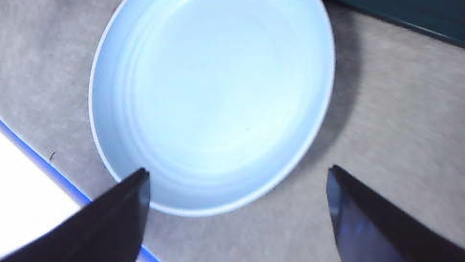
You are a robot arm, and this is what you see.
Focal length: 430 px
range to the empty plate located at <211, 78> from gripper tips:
206 millimeters.
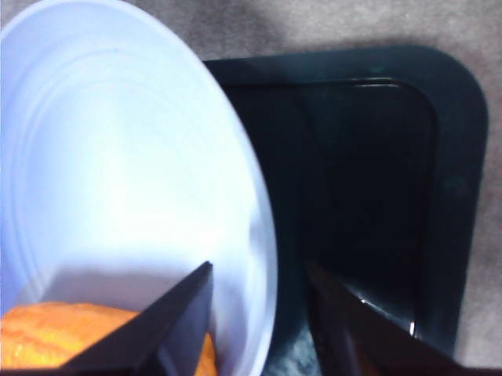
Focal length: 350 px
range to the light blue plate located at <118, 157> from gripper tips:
96 millimeters.
